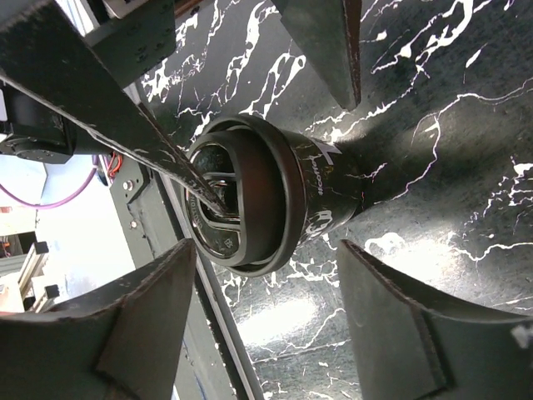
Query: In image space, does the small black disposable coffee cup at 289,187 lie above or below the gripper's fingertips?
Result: above
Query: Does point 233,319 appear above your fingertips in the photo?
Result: no
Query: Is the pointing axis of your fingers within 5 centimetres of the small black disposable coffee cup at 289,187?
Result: yes
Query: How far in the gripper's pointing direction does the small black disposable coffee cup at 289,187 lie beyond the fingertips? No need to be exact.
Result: 2 centimetres
